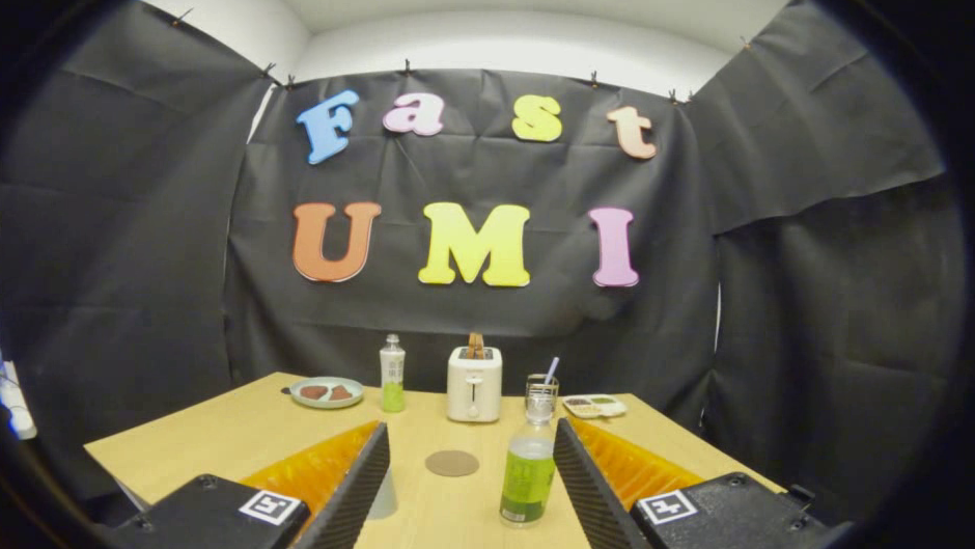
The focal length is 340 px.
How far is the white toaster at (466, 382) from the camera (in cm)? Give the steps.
Physical size ≈ 12.0 cm
Edges: (447, 382), (500, 382)
Size in the image = 500 - 447 = 53 px
Depth = focal length · physical size / size in the image = 340 · 12.0 / 53 = 77.0 cm
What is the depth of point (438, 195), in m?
1.081
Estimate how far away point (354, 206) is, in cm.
105.4
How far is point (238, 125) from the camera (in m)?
0.930
